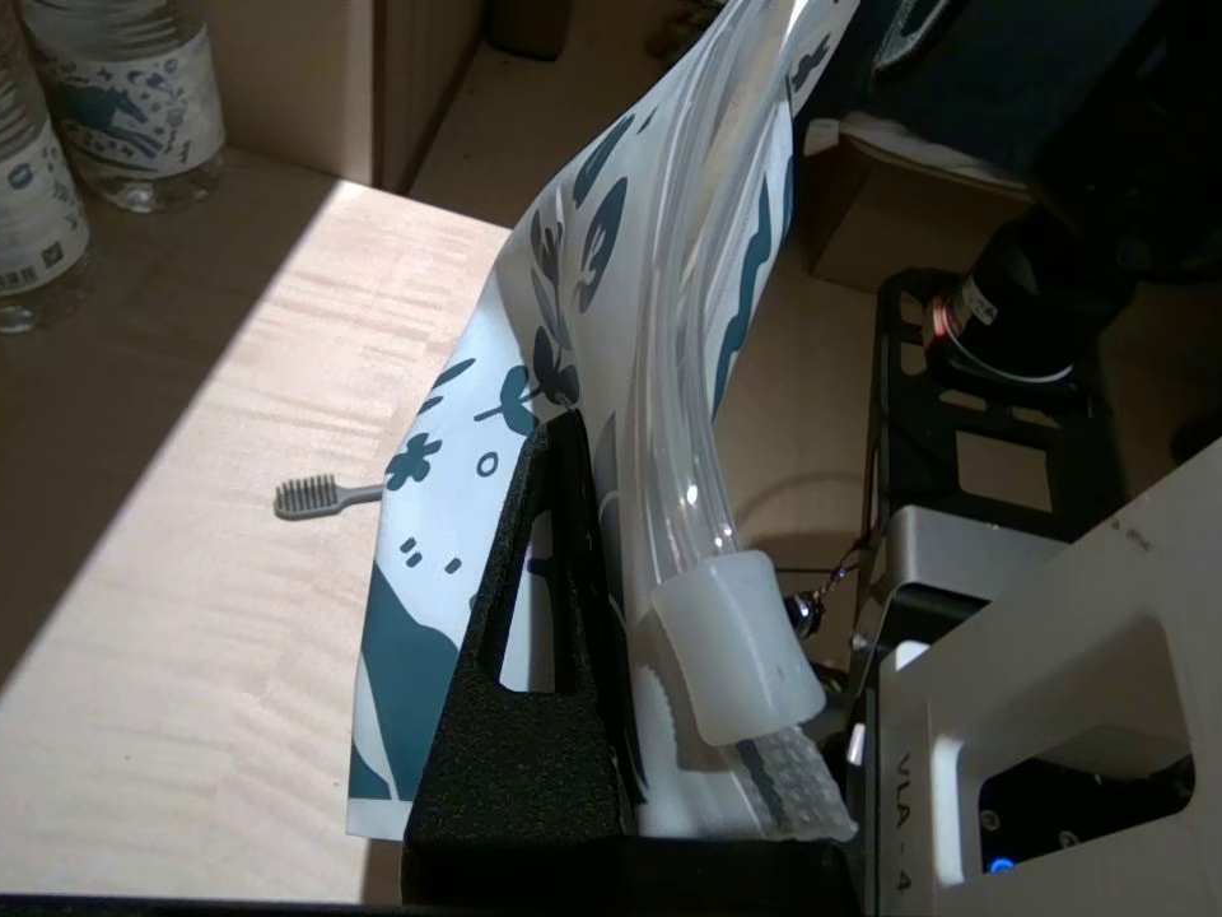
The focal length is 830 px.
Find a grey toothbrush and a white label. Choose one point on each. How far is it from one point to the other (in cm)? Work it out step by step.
Grey toothbrush: at (313, 498), depth ≈ 31.9 cm
White label: at (138, 106), depth ≈ 34.8 cm
Offset across the image ≈ 18.4 cm
Depth offset = 34.8 - 31.9 = 2.9 cm
Straight-line distance = sqrt(offset across the image^2 + depth offset^2) = sqrt(18.4^2 + 2.9^2) = 18.6 cm
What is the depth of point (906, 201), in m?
1.446
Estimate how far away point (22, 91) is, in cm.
28.8
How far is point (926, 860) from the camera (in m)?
0.354
